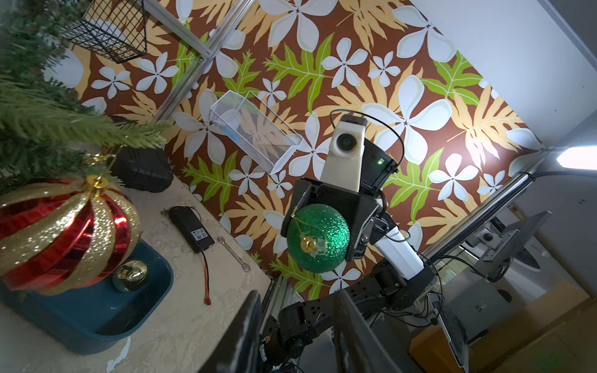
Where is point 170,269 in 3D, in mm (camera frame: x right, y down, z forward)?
(-260, 163, 428)

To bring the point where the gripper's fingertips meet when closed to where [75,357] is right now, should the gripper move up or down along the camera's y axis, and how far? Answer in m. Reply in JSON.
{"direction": "down", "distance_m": 0.183}

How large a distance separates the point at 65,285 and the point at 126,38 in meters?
0.633

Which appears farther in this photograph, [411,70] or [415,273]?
[411,70]

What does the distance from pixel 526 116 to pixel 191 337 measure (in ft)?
3.542

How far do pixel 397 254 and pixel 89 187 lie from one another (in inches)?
18.73

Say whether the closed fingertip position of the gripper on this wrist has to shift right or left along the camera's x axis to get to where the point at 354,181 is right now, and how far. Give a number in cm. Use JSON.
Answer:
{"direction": "right", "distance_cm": 7.0}

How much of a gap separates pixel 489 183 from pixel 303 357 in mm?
782

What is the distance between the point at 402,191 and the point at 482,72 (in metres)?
0.415

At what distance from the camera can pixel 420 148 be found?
698mm

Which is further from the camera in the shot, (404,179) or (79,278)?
(404,179)

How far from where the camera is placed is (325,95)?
2.369 ft

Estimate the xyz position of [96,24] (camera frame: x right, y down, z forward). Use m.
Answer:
(-0.442, -0.331, 0.460)

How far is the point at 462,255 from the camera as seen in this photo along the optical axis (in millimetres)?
706

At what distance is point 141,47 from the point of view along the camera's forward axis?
573mm

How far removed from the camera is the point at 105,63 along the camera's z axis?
1.761ft

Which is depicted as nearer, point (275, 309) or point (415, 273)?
point (415, 273)

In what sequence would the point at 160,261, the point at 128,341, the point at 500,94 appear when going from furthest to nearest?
the point at 500,94
the point at 160,261
the point at 128,341

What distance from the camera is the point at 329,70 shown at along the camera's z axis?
0.710 metres

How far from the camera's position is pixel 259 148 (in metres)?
0.784

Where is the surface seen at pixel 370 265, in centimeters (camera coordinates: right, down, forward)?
(27.3, 28.3, 77.7)

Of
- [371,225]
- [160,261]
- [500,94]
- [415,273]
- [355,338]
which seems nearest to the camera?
[355,338]

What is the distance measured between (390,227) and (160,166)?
2.110 ft

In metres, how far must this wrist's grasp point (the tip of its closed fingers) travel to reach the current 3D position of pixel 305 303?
0.477

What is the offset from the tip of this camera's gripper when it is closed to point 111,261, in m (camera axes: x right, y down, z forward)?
(-0.130, 0.000, 0.050)

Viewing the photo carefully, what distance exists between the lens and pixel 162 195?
0.654 meters

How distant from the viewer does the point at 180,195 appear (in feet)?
2.365
